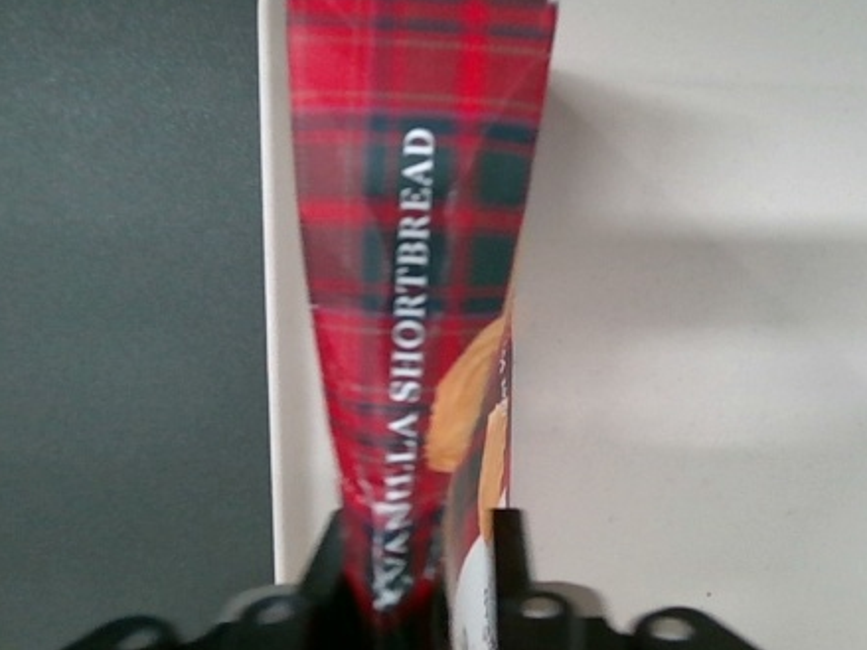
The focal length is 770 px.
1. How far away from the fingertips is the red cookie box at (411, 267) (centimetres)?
Approximately 7.6 centimetres.
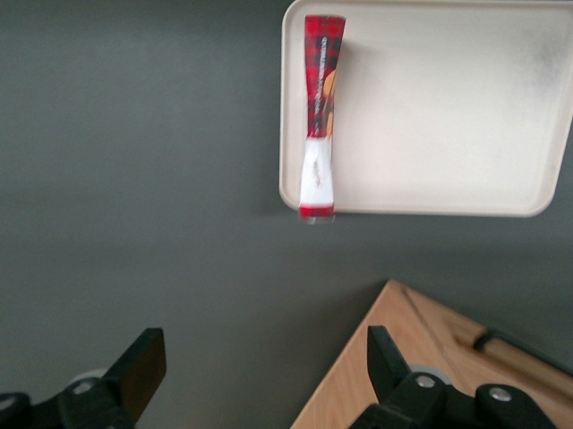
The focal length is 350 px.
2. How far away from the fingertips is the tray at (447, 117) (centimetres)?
Approximately 41.4 centimetres.
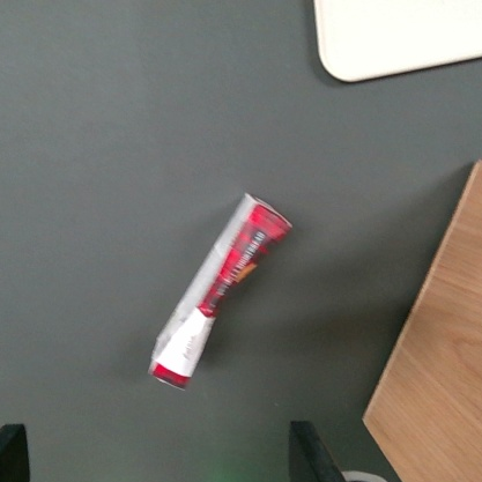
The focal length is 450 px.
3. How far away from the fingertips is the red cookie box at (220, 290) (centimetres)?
Approximately 28.0 centimetres.
